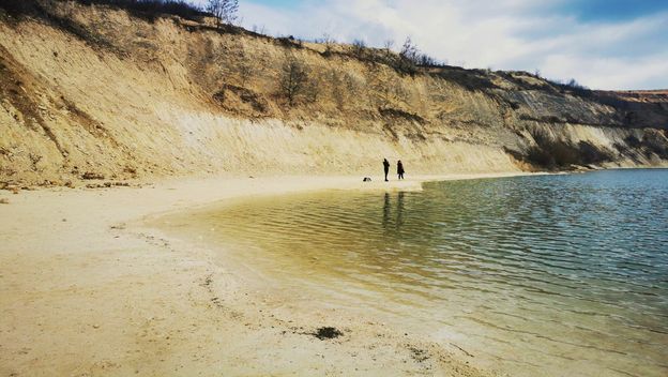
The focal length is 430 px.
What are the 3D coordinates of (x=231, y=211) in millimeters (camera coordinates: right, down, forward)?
(-3728, 839, 15602)

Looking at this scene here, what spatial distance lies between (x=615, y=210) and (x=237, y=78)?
32.4 metres

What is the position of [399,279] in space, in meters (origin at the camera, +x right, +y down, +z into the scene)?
(1.16, 1.59, 7.54)

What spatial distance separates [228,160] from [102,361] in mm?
28452

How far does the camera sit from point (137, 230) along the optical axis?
10.7 meters

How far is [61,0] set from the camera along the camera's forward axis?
109ft

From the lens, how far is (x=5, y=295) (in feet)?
18.4

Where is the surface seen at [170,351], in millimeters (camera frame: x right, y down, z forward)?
(-1675, 1675, 4391)

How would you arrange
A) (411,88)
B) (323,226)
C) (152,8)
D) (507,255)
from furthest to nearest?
1. (411,88)
2. (152,8)
3. (323,226)
4. (507,255)

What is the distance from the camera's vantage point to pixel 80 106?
26.1 meters

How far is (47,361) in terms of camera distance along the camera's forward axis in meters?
4.05

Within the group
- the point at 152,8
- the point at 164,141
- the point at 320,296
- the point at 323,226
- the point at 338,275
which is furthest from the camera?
the point at 152,8

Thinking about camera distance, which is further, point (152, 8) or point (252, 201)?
point (152, 8)

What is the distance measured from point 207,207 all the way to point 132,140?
13374 millimetres

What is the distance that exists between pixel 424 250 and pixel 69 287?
6.98m

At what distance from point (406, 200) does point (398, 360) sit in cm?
1624

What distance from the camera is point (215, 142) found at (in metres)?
32.6

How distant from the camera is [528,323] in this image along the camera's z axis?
18.5 ft

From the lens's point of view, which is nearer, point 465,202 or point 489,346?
point 489,346

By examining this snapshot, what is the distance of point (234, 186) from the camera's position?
24.3 metres

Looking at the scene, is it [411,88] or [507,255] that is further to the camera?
[411,88]

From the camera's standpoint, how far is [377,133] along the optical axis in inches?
1766

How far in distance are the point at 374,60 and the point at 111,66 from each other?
98.6 feet
